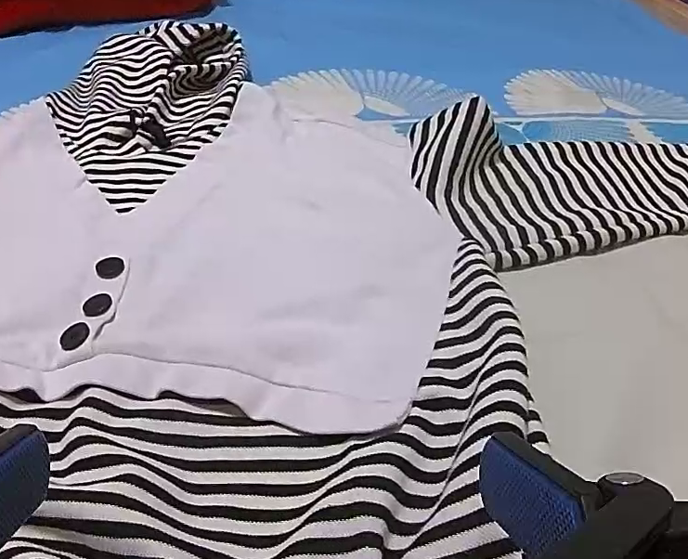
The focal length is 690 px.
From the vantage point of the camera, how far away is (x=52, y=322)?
1.343 feet

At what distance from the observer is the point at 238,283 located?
45.5 centimetres

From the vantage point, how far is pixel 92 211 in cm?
52.5

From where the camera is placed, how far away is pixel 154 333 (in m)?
0.406

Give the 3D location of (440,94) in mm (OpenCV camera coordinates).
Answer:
(113, -211, 776)

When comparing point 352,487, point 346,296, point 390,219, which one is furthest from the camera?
point 390,219

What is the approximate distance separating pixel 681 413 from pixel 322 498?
0.227m

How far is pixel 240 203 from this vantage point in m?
0.543

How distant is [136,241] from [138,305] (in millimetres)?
78

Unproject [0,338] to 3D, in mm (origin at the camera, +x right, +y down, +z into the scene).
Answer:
(-212, 37, 395)

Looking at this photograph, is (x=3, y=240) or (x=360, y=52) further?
(x=360, y=52)

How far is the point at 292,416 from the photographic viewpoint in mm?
362

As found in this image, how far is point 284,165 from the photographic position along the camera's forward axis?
1.958ft

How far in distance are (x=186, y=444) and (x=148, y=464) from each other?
25mm

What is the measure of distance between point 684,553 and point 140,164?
57.8 centimetres

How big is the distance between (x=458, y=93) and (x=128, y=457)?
595 mm

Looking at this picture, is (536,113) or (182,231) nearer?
(182,231)

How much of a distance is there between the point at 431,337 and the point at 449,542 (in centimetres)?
14.8

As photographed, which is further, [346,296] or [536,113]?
[536,113]

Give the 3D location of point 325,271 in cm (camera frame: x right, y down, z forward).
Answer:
(-1.2, -0.5, 46.9)

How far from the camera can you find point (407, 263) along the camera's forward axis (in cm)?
47.4

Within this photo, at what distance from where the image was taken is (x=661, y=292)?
0.480 metres

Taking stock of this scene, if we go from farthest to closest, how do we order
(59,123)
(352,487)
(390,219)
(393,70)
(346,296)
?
1. (393,70)
2. (59,123)
3. (390,219)
4. (346,296)
5. (352,487)
